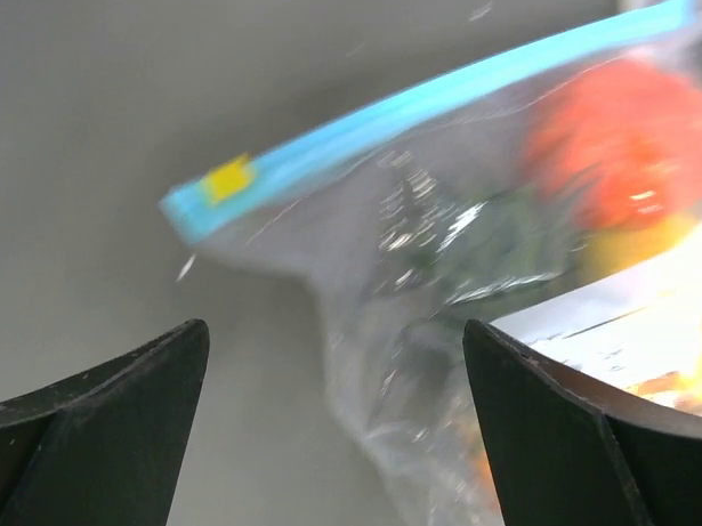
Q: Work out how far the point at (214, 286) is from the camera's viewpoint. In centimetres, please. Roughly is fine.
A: 20
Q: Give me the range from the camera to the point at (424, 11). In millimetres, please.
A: 209
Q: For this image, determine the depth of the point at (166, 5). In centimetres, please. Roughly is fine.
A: 17
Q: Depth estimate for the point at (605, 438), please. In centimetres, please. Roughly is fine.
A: 7
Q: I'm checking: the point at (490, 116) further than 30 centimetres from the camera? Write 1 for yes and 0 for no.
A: 0
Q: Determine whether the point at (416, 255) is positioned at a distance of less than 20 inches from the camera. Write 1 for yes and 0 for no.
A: 1
